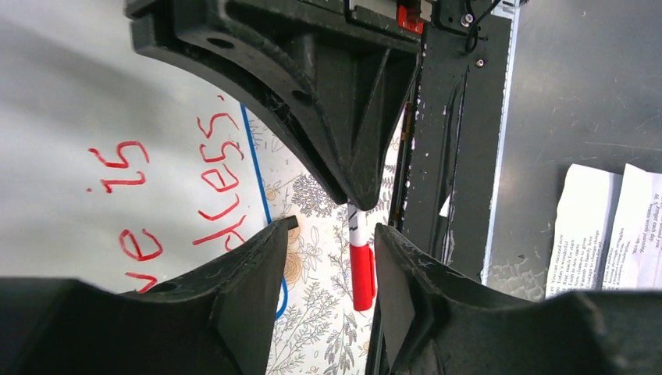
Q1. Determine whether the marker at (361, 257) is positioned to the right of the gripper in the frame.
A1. yes

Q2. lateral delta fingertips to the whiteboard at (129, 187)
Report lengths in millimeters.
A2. 128 millimeters left or so.

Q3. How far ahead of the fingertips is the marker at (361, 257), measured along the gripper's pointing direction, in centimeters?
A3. Estimated 1 centimeter.

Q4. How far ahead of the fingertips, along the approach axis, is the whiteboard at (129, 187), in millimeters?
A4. It's 57 millimeters.

